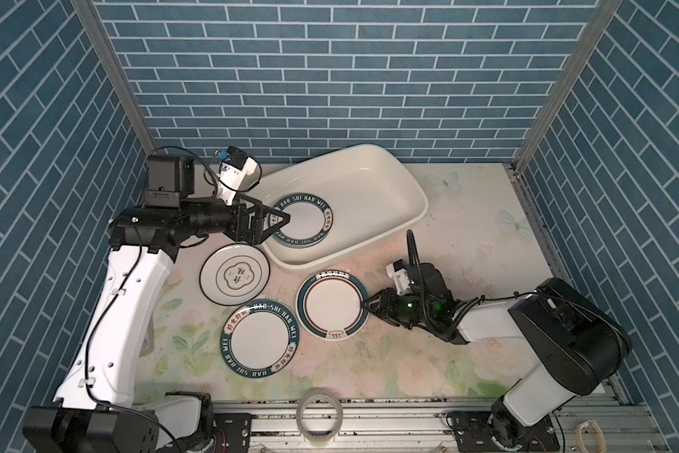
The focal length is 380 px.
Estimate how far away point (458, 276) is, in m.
0.99
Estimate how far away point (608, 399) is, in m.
0.83
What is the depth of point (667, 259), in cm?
73.2
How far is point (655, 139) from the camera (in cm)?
75.9
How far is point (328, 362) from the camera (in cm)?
84.7
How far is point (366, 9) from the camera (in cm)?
88.4
